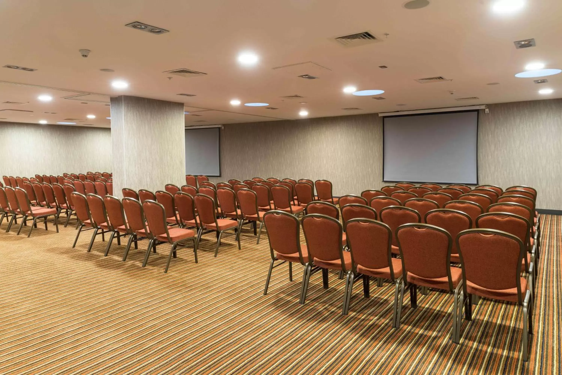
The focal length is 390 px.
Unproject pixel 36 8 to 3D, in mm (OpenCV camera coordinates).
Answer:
(-2424, -1769, 3824)

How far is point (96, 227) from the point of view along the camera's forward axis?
6.77 m

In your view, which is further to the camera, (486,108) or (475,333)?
(486,108)

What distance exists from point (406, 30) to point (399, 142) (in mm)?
9932

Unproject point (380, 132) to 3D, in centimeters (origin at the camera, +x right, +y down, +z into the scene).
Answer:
(378, -209, 1459)

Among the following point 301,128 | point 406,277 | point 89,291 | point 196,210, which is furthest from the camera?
point 301,128

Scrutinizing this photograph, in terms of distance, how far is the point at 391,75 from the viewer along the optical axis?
7.30m

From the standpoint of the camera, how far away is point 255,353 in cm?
330

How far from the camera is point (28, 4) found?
3.72 metres

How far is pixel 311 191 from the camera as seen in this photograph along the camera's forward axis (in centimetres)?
946

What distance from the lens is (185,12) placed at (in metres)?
3.96

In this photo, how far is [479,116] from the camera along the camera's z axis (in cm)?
1250

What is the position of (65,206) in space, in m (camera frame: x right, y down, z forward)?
(-5.25, 0.46, 9.42)

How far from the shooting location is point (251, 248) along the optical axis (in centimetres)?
705

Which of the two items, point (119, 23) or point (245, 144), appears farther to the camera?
point (245, 144)

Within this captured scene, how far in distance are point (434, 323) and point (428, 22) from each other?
325 centimetres

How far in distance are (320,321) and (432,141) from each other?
1102cm

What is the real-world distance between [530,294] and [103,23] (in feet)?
17.1

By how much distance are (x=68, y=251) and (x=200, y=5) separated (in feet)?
17.0

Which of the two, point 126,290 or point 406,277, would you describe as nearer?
point 406,277

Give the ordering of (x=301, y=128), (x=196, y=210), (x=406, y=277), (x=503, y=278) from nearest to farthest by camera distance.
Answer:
1. (x=503, y=278)
2. (x=406, y=277)
3. (x=196, y=210)
4. (x=301, y=128)

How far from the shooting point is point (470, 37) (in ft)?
16.2

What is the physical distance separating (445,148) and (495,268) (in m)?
10.9
